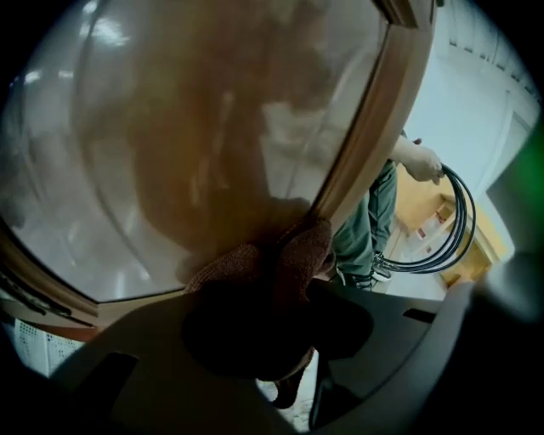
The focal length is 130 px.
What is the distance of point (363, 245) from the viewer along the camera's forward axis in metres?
0.319

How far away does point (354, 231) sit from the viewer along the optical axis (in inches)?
11.99

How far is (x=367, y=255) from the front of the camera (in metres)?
0.342

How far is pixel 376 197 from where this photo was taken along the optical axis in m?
0.472
